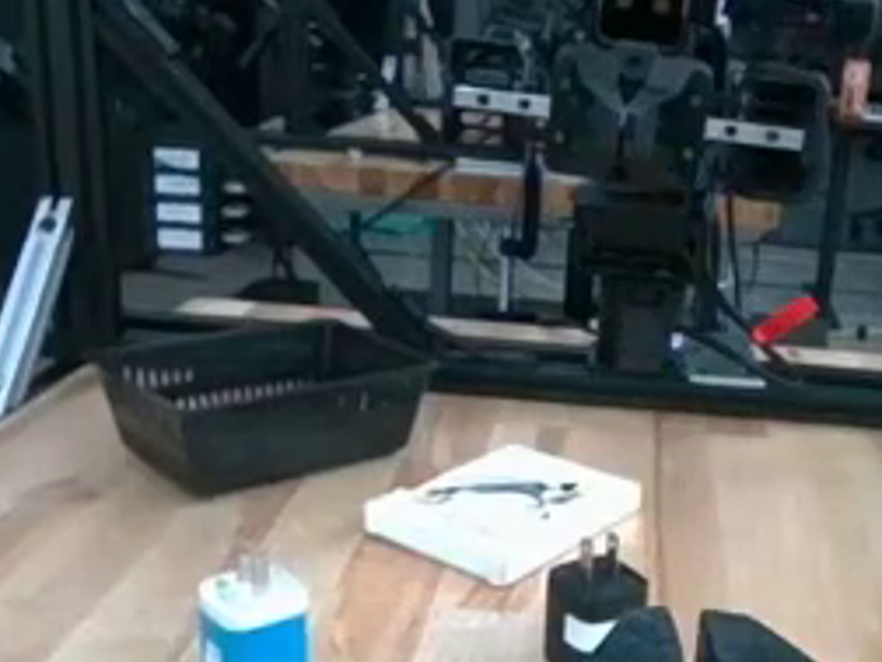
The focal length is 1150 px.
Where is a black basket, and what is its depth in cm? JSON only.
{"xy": [250, 408], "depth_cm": 56.7}
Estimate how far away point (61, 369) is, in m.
0.723
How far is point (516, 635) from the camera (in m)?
0.467
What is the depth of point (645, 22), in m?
0.574
